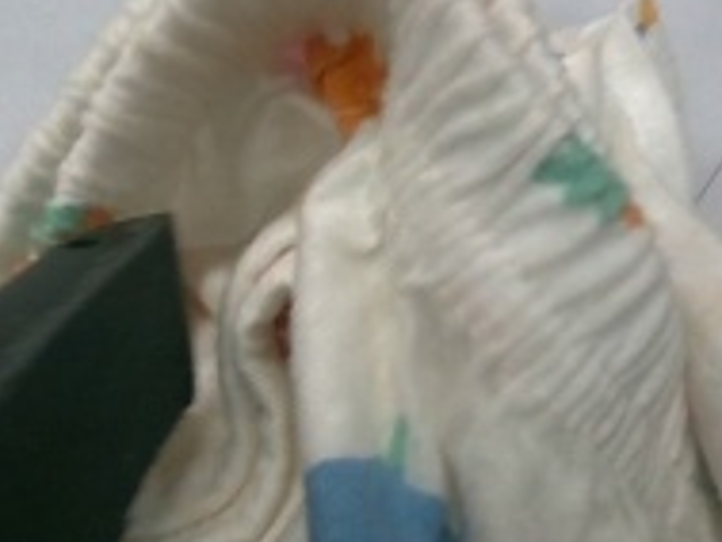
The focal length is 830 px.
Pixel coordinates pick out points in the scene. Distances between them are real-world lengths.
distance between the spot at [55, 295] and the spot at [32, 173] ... 25 mm.
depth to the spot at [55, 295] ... 75 mm.
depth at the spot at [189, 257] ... 111 mm.
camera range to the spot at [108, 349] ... 76 mm.
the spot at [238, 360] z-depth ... 89 mm.
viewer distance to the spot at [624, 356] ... 73 mm.
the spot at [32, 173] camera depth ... 95 mm.
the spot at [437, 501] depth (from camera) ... 73 mm.
